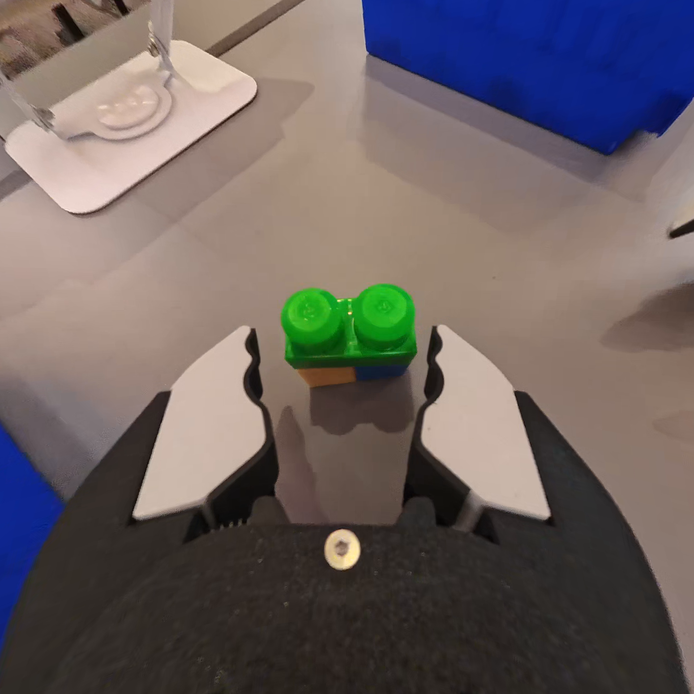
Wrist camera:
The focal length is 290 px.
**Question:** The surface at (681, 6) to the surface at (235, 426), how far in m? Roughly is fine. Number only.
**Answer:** 0.31

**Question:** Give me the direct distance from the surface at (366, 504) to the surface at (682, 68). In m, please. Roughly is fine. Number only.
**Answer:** 0.33

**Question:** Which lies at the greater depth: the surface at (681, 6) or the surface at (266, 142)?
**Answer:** surface at (266, 142)

